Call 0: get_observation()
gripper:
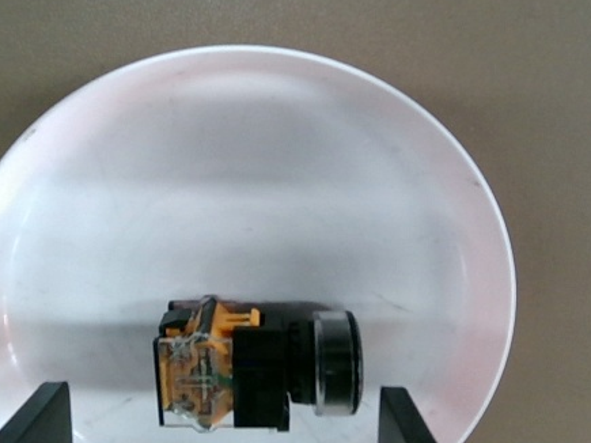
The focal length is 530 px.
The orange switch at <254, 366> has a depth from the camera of 6.6 inches.
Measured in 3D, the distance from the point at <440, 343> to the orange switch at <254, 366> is 2.9 inches.
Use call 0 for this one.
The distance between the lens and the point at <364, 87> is 6.2 inches.
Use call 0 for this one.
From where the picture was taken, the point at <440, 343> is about 7.8 inches away.
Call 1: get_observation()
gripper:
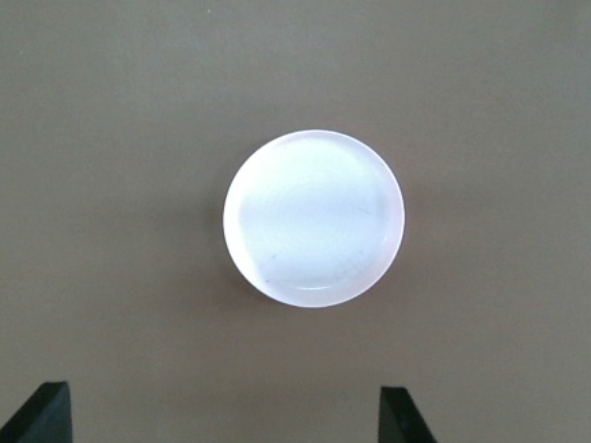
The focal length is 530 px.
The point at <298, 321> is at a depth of 22.7 inches.
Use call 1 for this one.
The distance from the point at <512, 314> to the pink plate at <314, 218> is 9.6 inches.
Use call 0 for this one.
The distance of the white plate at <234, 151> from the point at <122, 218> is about 1.7 inches.
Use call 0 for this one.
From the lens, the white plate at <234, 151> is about 6.8 inches away.
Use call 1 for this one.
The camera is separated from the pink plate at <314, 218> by 21.8 inches.
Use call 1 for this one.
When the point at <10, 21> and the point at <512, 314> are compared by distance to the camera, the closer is the point at <10, 21>.
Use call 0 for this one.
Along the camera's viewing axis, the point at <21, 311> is 7.0 inches out.
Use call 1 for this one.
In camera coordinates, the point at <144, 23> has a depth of 20.0 inches.
